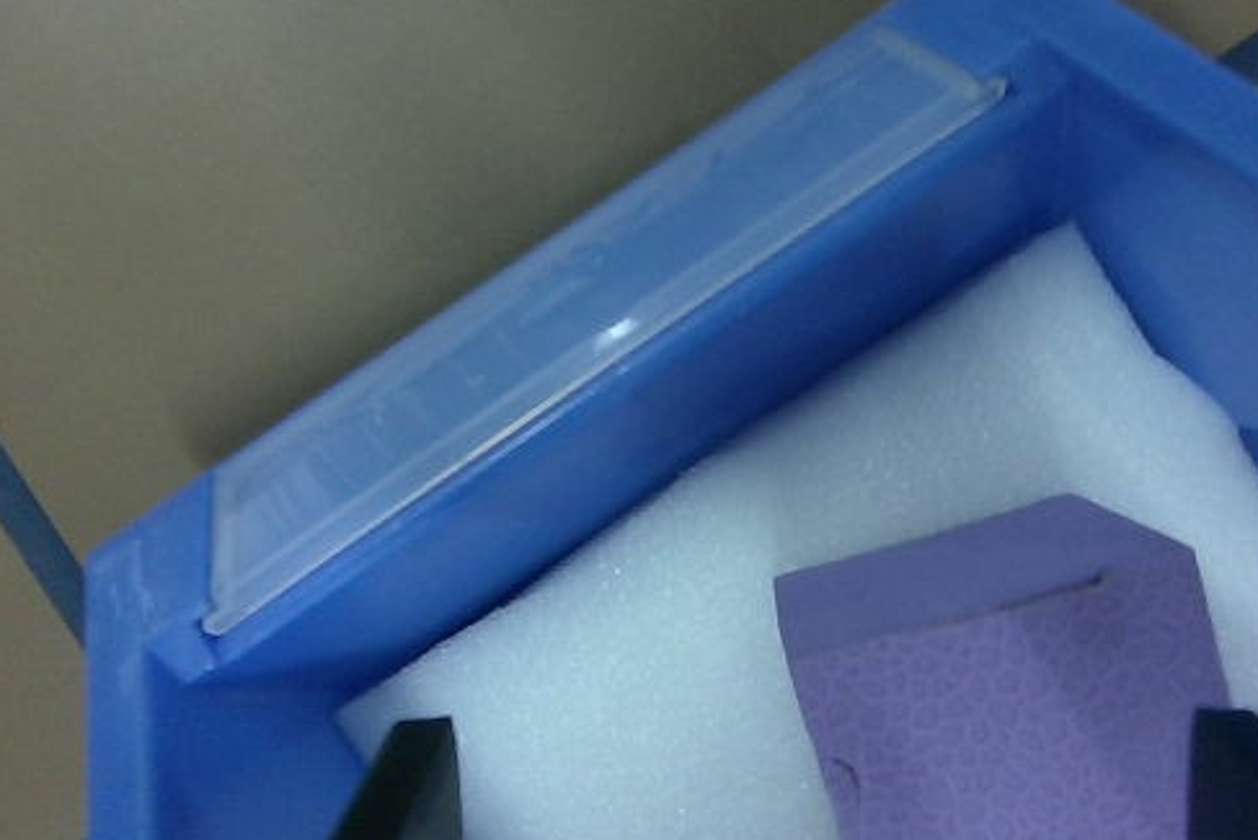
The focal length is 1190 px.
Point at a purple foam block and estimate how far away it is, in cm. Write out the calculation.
Location: (1006, 673)
Edges: (828, 786), (1225, 691)
Apparent size = sqrt((1225 - 828)^2 + (786 - 691)^2) = 408 px
Real size: about 5.6 cm
Depth = focal length * real size / apparent size = 1190 * 5.6 / 408 = 16.3 cm
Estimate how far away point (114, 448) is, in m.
0.262
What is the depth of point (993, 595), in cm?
17.2
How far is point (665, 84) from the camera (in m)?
0.260
